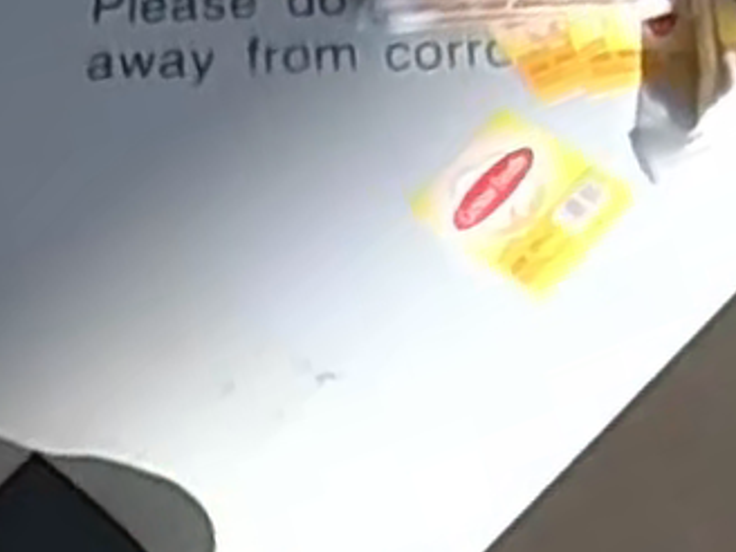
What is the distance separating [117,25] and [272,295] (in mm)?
93

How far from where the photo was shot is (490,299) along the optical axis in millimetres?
371

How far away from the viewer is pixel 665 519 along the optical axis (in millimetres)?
345

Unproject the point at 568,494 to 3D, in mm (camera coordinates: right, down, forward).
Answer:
(45, 49, 348)

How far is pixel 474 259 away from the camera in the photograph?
14.83 inches

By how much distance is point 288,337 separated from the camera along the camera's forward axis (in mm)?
369

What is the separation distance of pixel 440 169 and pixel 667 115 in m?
0.059

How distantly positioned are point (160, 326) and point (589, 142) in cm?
11.6

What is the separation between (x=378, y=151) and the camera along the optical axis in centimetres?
39.2

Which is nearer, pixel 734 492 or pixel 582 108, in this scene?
pixel 734 492

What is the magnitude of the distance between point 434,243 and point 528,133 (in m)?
0.039

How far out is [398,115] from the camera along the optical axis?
39.9 cm

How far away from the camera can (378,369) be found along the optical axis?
364mm

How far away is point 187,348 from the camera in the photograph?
369 mm

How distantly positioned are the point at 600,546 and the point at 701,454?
33 millimetres

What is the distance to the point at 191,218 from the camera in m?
0.388

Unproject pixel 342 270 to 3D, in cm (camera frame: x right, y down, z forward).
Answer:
(-0.6, -0.1, 37.7)

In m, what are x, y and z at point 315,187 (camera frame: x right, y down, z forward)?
(-0.013, -0.022, 0.389)

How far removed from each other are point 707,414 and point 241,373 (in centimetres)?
10.9

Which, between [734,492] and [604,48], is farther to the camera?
[604,48]
